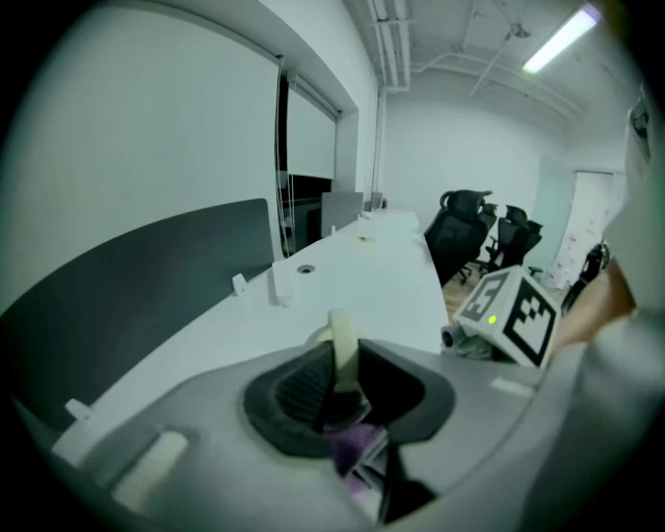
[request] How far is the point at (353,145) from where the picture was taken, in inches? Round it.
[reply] The camera is 49 in from the point at (353,145).
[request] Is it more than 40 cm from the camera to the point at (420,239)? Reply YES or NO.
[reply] YES
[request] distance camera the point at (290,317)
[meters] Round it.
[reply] I'd say 0.36 m.
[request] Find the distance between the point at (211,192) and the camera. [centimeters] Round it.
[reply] I'd say 43 cm.
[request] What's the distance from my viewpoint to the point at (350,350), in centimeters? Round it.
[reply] It's 10 cm away.
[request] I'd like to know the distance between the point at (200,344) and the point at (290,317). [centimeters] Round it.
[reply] The distance is about 22 cm.
